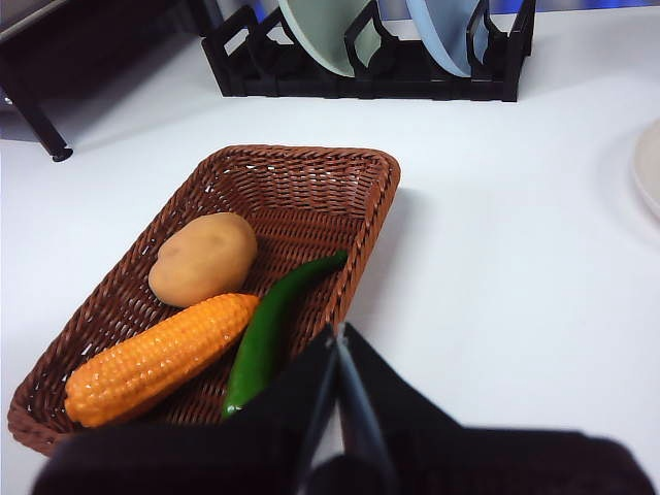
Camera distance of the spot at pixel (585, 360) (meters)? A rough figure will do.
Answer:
0.30m
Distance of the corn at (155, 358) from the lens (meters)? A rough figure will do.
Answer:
0.31m
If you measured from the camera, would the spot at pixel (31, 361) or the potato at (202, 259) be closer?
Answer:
the potato at (202, 259)
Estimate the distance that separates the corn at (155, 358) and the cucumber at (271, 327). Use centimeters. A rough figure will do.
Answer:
8cm
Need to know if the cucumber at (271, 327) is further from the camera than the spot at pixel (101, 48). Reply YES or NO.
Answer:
NO
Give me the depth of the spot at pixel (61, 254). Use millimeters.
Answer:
501mm
